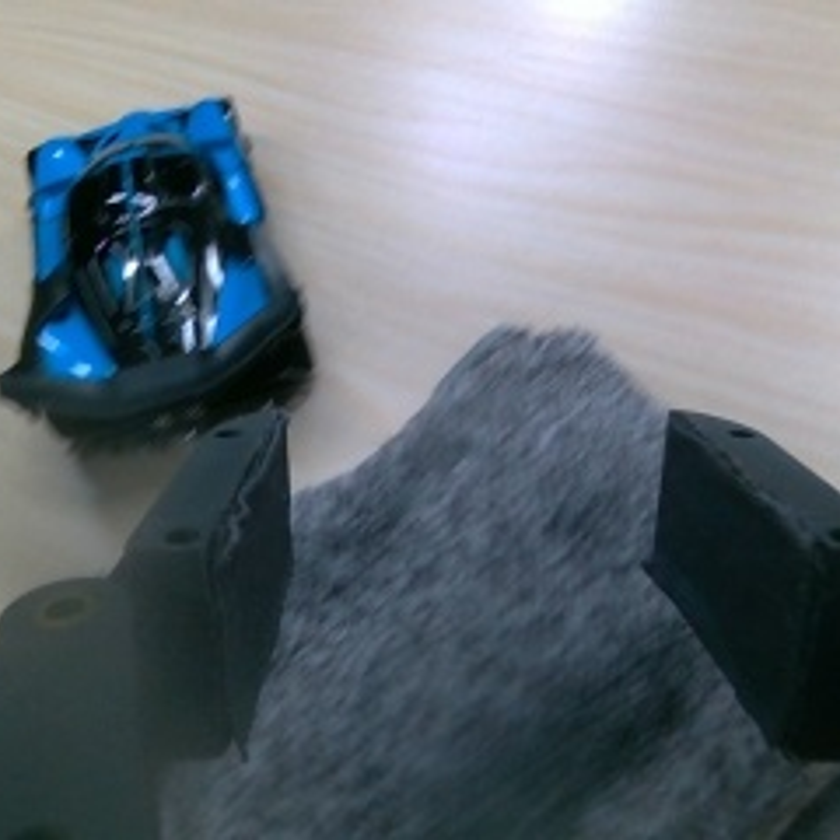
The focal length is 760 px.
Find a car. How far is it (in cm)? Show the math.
Pixel: (148, 264)
Endpoints: (29, 315), (265, 236)
Apparent size = √((265 - 29)² + (315 - 236)²) = 249 px
Physical size ≈ 6.0 cm
Depth = focal length × physical size / apparent size = 760 × 6.0 / 249 = 18.3 cm
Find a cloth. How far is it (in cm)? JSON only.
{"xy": [491, 645], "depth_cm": 14.3}
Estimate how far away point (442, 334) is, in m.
0.200
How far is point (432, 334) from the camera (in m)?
0.201
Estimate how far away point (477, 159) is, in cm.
24.7
